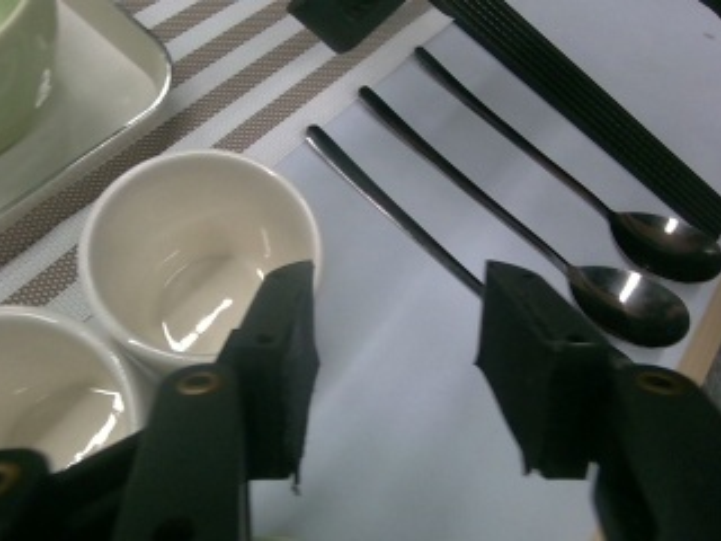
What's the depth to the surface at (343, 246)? ~21.2 cm
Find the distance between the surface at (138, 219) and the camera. ~13.9 cm
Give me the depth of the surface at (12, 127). ~16.9 cm
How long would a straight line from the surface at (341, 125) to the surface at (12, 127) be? ~13.3 cm
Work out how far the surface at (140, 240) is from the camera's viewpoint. ~14.6 cm
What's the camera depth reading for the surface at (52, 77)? ~20.7 cm
